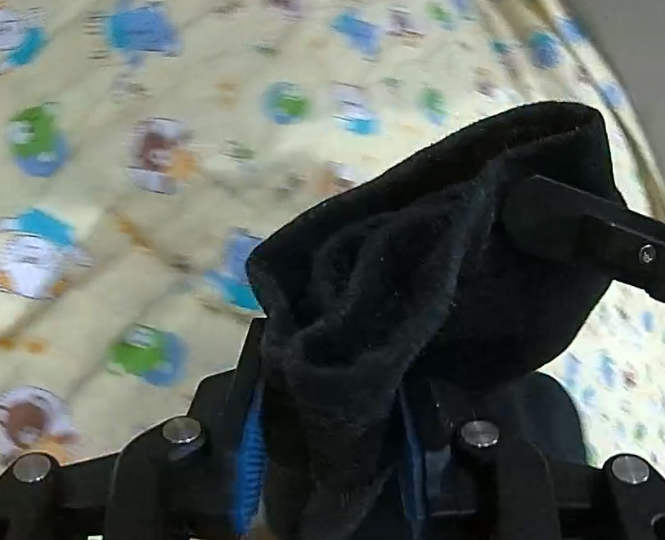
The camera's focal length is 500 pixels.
Between point column 51, row 479 and point column 274, row 406, the one lying at greater depth is point column 274, row 406.
Relative to the camera, point column 77, row 55 sits at a depth of 22 cm.
In this photo, of point column 137, row 114 and point column 617, row 81, the more distant one is point column 617, row 81.
